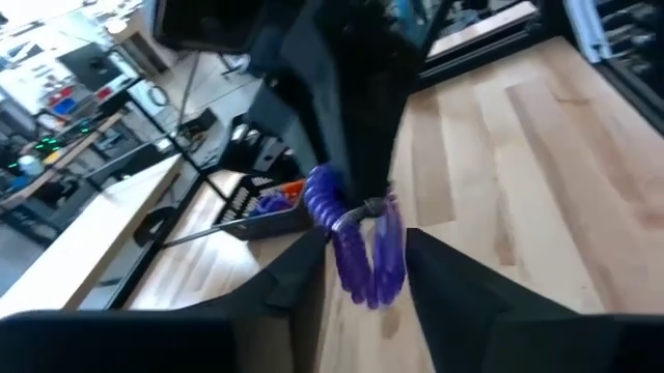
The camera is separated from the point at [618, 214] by ten inches.
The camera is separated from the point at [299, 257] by three inches.
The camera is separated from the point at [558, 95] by sixteen inches.
